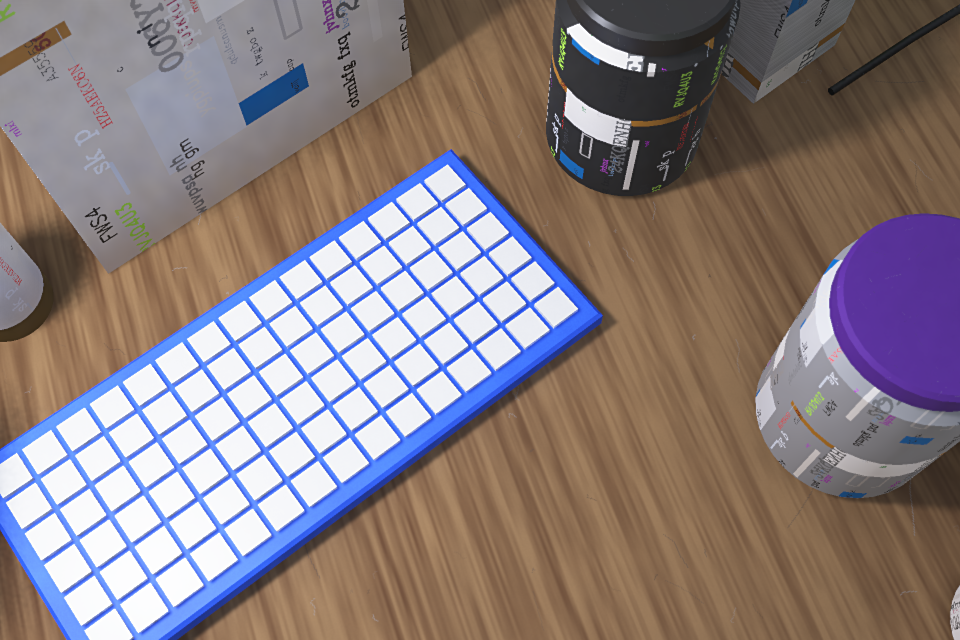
The keyboard @ (282, 408) is how far from the camera? It's about 544 millimeters away.
How far into the scene is the surface at (774, 568), counting from the camera? I'd say 523 millimeters.
Which of the surface at (774, 374) and the surface at (848, 270) is at the front, depth-wise? The surface at (848, 270) is nearer the lens.
From where the camera sits, does the surface at (170, 255) lie nearer than the surface at (890, 443)? (Y/N) N
How far does the camera sit from the surface at (422, 60)? It's 646 millimeters away.
